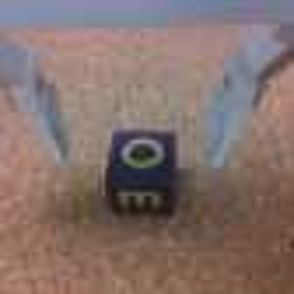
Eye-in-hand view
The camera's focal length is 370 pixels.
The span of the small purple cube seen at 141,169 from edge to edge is 3.4cm.
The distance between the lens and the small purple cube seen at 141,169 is 18.8cm.
